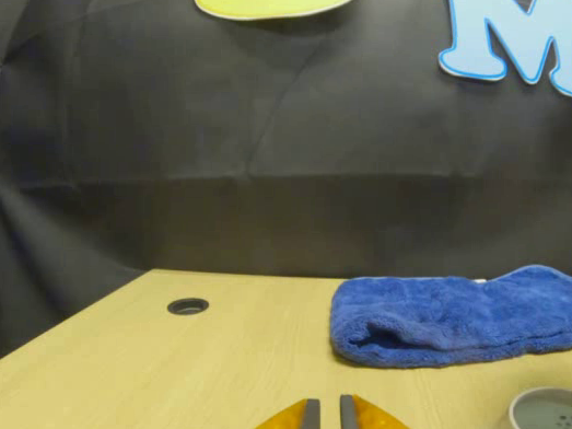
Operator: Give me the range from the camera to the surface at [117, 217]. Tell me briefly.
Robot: Roughly 59.9 cm.
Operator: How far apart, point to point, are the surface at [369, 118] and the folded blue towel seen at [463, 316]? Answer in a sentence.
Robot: That's roughly 35.5 cm.
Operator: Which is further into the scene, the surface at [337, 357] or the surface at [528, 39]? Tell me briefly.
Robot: Looks like the surface at [528, 39].
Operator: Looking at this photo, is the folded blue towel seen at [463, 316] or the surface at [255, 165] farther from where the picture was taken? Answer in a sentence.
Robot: I'd go with the surface at [255, 165].
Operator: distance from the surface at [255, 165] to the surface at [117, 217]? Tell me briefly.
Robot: Just about 28.3 cm.
